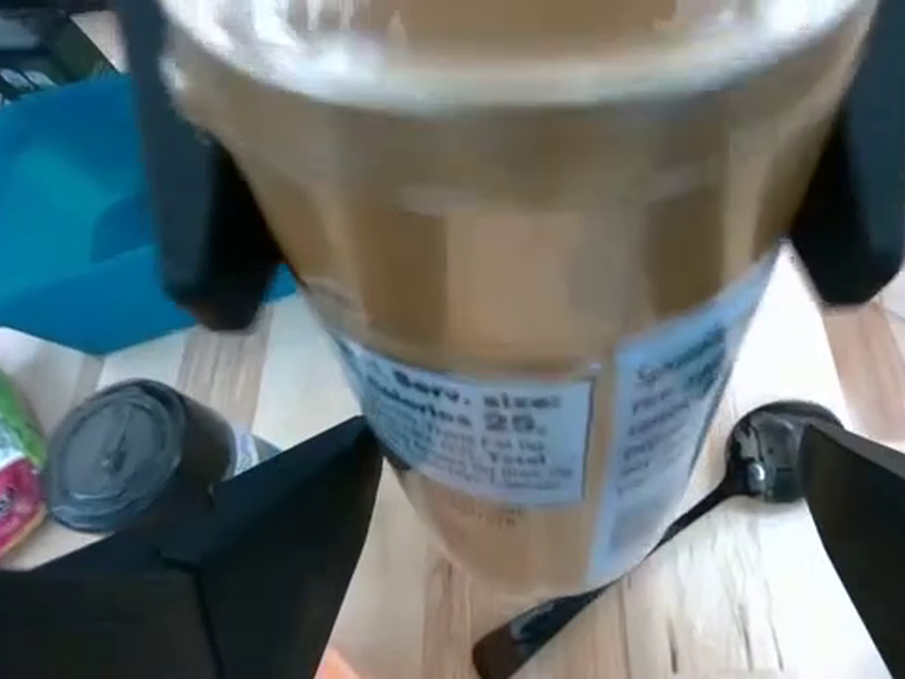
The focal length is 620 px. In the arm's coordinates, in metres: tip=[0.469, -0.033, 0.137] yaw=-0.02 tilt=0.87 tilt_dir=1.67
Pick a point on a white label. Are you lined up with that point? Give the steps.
White label: at (498, 425)
Spot straight below the gripper: (597, 447)
Gap right in the picture: about -0.008 m
Gap up in the picture: about -0.014 m (measured in the arm's xy plane; from this camera angle, the point appears above the landing spot)
Picture right, in the arm's axes = (cos(yaw), sin(yaw)) = (cos(-0.02), sin(-0.02)) = (1.000, -0.020)
Picture up, in the arm's axes = (-sin(yaw), cos(yaw)) = (0.020, 1.000)
Move = gap right * picture right + gap up * picture up = -0.008 * (1.000, -0.020) + (-0.014) * (0.020, 1.000) = (-0.008, -0.014) m
New position = tip + move = (0.469, -0.033) + (-0.008, -0.014) = (0.461, -0.047) m
Length of the move = sqrt((-0.008)^2 + (-0.014)^2) = 0.016 m
Lined up (within 0.02 m)? 0.016 < 0.02, so yes
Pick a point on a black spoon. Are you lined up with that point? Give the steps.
Black spoon: at (726, 480)
Spot straight below the gripper: (597, 447)
Gap right in the picture: about 0.044 m
Gap up in the picture: about 0.032 m (measured in the arm's xy plane; from this camera angle, the point appears below the landing spot)
Picture right, in the arm's axes = (cos(yaw), sin(yaw)) = (cos(-0.02), sin(-0.02)) = (1.000, -0.020)
Picture up, in the arm's axes = (-sin(yaw), cos(yaw)) = (0.020, 1.000)
Move = gap right * picture right + gap up * picture up = 0.044 * (1.000, -0.020) + 0.032 * (0.020, 1.000) = (0.045, 0.031) m
New position = tip + move = (0.469, -0.033) + (0.045, 0.031) = (0.514, -0.002) m
Length of the move = sqrt(0.045^2 + 0.031^2) = 0.055 m
Lined up (within 0.02 m)? 0.055 >= 0.02, so no
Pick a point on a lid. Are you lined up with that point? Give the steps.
Lid: at (115, 449)
Spot straight below the gripper: (597, 447)
Gap right in the picture: about -0.135 m
Gap up in the picture: about 0.019 m
Picture right, in the arm's axes = (cos(yaw), sin(yaw)) = (cos(-0.02), sin(-0.02)) = (1.000, -0.020)
Picture up, in the arm's axes = (-sin(yaw), cos(yaw)) = (0.020, 1.000)
Move = gap right * picture right + gap up * picture up = -0.135 * (1.000, -0.020) + 0.019 * (0.020, 1.000) = (-0.135, 0.022) m
New position = tip + move = (0.469, -0.033) + (-0.135, 0.022) = (0.334, -0.011) m
Length of the move = sqrt((-0.135)^2 + 0.022^2) = 0.137 m
Lined up (within 0.02 m)? 0.137 >= 0.02, so no
